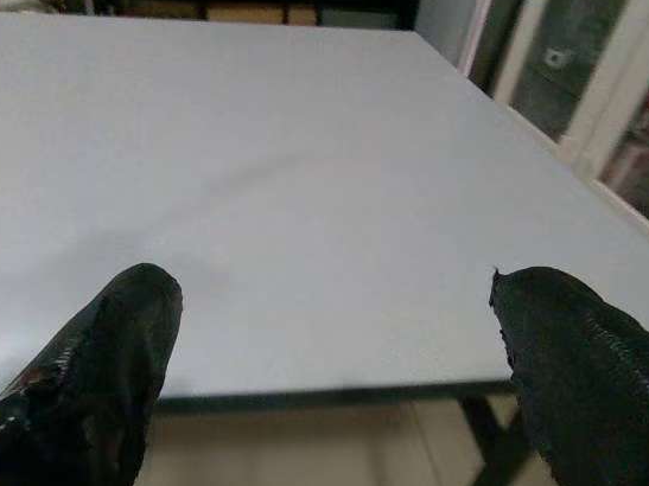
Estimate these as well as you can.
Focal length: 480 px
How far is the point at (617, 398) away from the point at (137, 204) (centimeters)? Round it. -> Looks like 35cm.
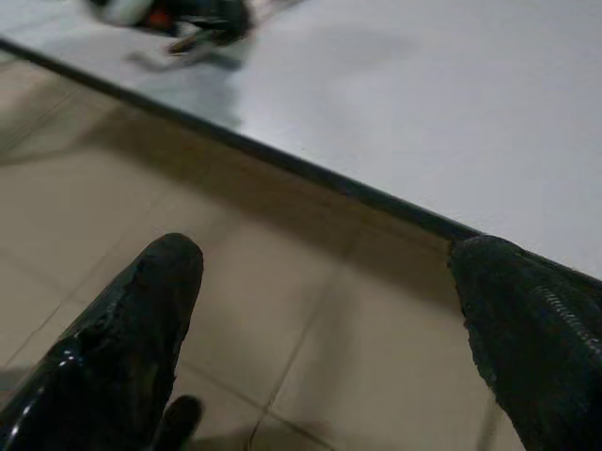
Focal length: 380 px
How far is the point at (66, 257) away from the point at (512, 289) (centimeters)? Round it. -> Looks like 102cm.
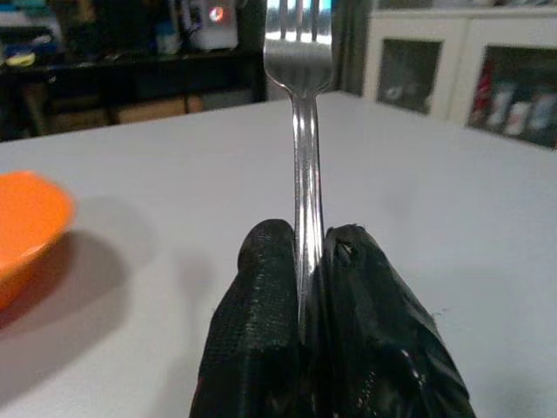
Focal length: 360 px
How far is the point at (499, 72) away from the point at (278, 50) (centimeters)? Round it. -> Looks like 95cm.
